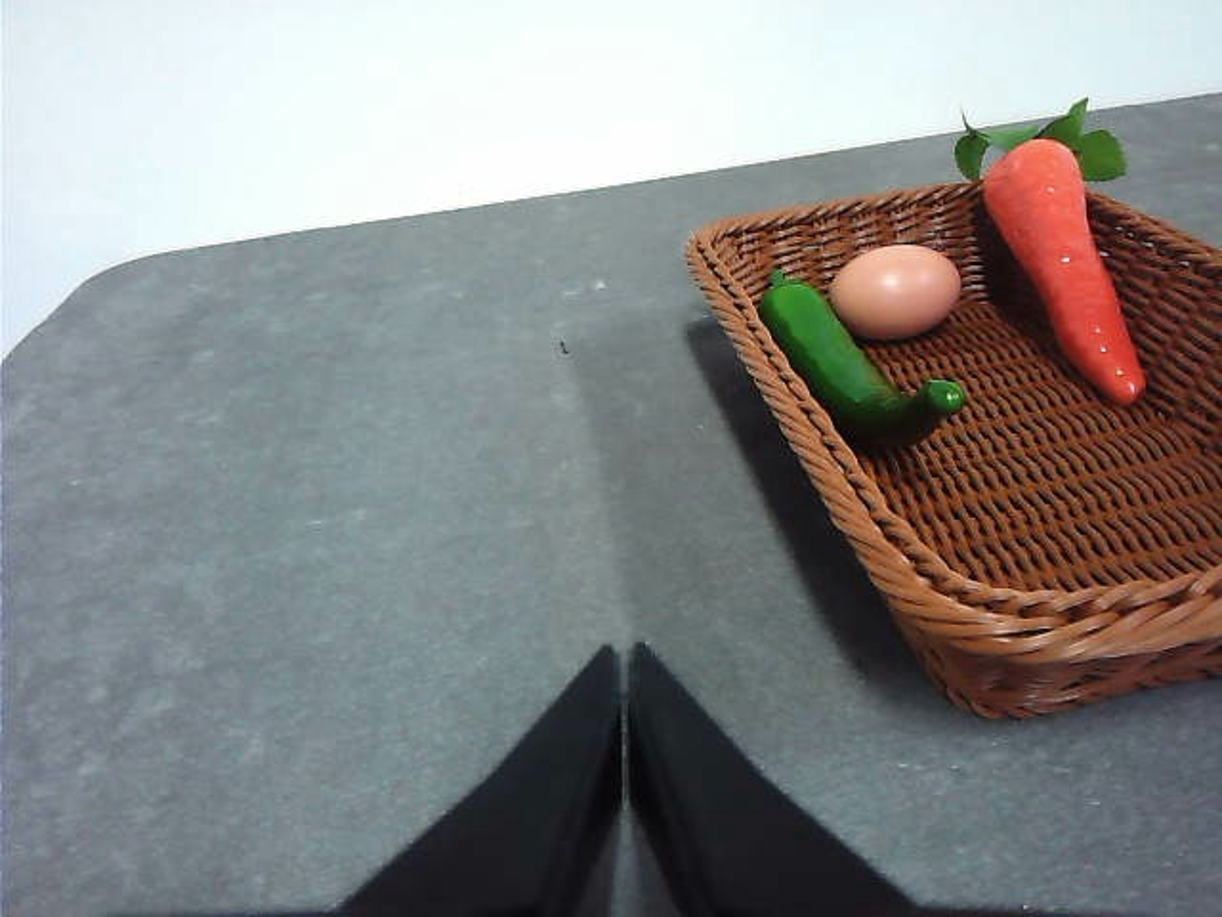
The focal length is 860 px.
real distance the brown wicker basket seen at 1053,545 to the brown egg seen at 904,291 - 6.1 inches
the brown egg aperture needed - 2.4 inches
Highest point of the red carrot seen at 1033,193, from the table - 3.4 inches
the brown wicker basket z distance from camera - 11.8 inches
